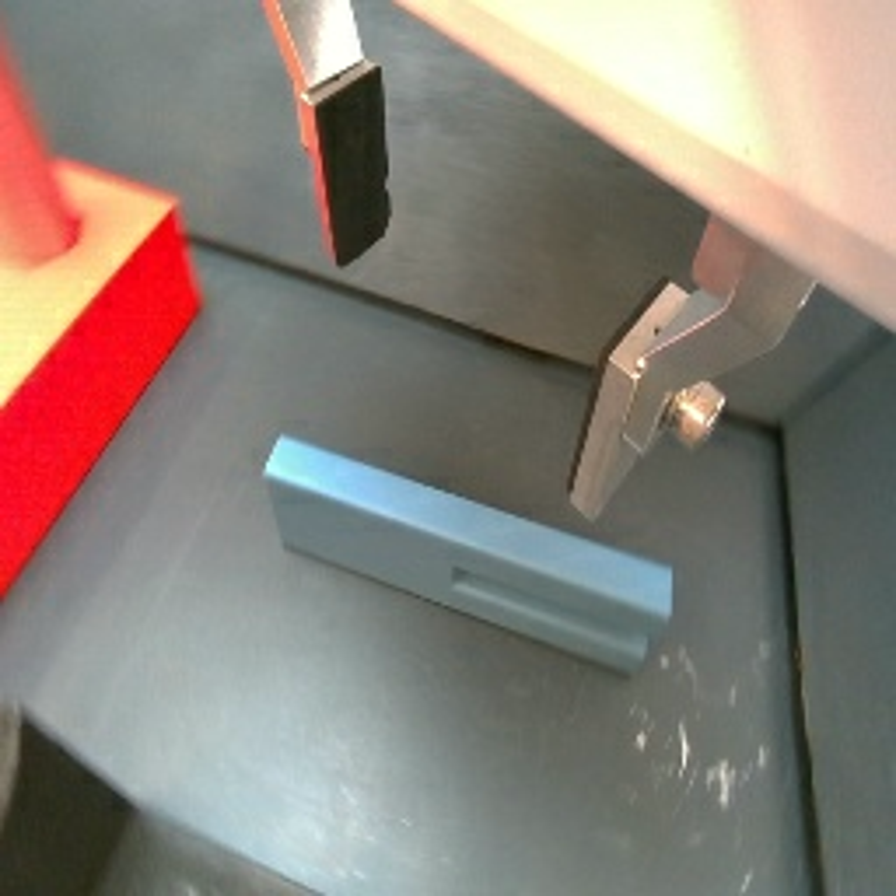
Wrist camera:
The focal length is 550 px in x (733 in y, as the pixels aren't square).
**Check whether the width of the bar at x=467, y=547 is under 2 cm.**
no

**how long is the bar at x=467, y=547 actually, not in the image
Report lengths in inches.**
It's 5.8 in long.

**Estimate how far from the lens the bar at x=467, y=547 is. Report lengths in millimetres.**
The bar at x=467, y=547 sits about 195 mm away.

